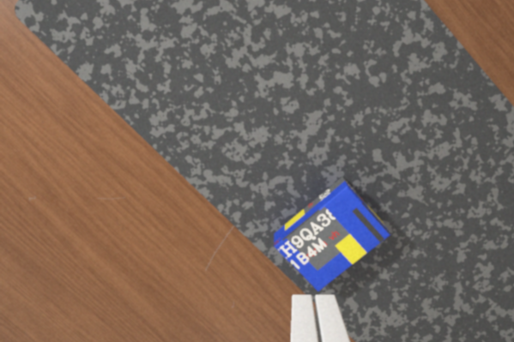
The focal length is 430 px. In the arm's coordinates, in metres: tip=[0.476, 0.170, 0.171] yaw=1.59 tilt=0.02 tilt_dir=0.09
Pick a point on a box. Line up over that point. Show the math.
Box: pixel (330, 235)
Where the gripper would land: (293, 171)
Offset right in the picture ≈ 0.025 m
Offset up in the picture ≈ -0.039 m
Picture right, in the arm's axes = (cos(yaw), sin(yaw)) = (cos(1.59), sin(1.59)) = (-0.019, 1.000)
Picture up, in the arm's axes = (-sin(yaw), cos(yaw)) = (-1.000, -0.019)
Move = offset right × picture right + offset up × picture up = 0.025 × (-0.019, 1.000) + (-0.039) × (-1.000, -0.019) = (0.039, 0.026) m
New position = tip + move = (0.476, 0.170) + (0.039, 0.026) = (0.515, 0.196) m
Distance to move = √(0.039² + 0.026²) = 0.047 m
Lined up before the move (within 0.02 m)? 0.047 ≥ 0.02, so no
